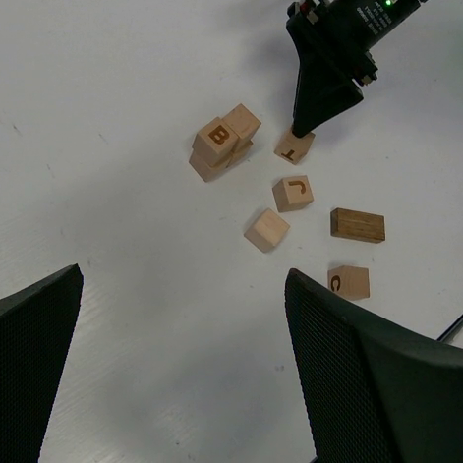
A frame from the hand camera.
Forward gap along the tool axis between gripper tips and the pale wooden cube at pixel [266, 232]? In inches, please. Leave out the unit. 6.3
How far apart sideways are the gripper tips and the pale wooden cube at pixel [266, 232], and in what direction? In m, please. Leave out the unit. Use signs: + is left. -0.074
